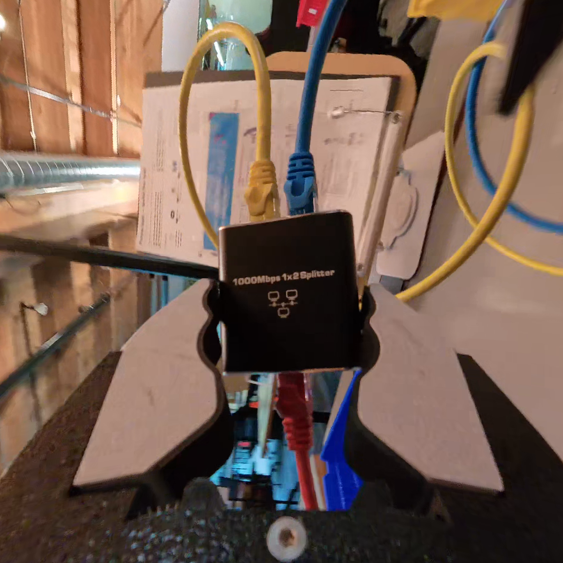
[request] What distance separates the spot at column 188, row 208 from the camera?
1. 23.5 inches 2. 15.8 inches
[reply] 1
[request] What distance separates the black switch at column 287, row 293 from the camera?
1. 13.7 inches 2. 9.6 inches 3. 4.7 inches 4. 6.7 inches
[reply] 3
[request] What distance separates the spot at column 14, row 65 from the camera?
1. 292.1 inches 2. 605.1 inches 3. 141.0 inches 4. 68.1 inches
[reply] 3
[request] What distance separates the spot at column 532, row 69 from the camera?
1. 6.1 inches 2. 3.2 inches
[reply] 2
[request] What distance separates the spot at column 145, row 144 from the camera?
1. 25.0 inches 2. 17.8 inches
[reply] 1
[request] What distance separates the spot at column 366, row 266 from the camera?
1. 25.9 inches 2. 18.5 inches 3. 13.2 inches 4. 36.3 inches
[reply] 2
